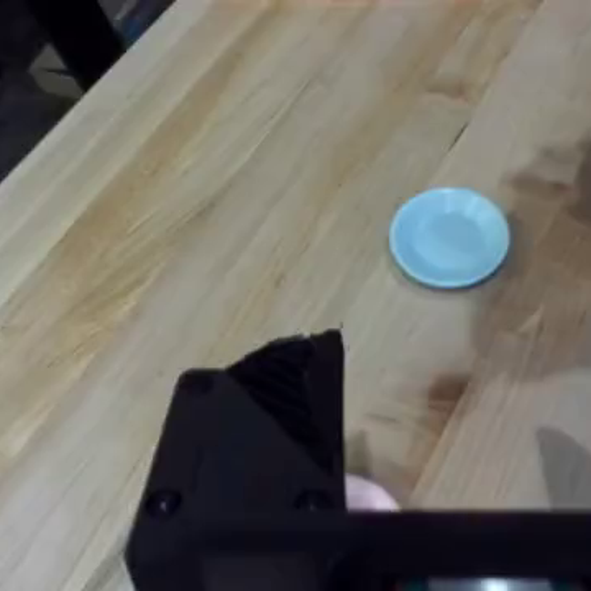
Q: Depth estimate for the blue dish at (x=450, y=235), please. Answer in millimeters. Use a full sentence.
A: The camera is separated from the blue dish at (x=450, y=235) by 410 millimeters.
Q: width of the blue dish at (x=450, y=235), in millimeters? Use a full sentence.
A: A grasp on the blue dish at (x=450, y=235) requires a jaw opening of about 79 millimeters.
